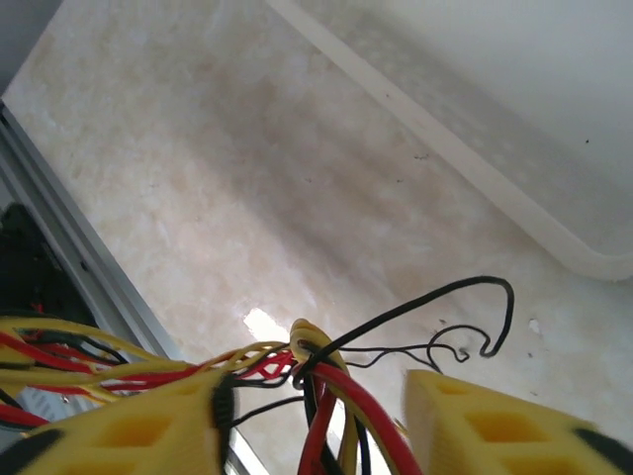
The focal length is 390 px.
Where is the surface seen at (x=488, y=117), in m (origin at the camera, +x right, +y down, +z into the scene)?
(0.111, -0.080, 0.250)

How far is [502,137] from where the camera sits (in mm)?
244

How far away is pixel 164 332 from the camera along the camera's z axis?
32.8 centimetres

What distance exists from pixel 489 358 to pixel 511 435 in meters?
0.175

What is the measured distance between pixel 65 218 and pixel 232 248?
0.222m

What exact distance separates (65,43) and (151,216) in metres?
0.280

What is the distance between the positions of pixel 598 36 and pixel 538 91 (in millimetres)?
44

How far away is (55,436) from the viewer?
63mm

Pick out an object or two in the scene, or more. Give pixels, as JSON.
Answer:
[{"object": "cables", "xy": [341, 385]}]

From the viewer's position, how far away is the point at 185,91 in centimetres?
36.6

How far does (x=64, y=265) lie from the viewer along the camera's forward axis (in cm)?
39.4

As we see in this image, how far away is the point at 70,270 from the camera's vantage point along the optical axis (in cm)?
38.9

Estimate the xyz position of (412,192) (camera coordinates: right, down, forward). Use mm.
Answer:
(65, -33, 264)

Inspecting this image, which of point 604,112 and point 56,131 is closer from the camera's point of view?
point 604,112

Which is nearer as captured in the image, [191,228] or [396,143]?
[396,143]

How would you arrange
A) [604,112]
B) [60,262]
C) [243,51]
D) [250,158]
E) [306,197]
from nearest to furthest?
[604,112]
[306,197]
[250,158]
[243,51]
[60,262]

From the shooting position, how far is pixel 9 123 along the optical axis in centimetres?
48.7

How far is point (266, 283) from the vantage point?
0.975 feet
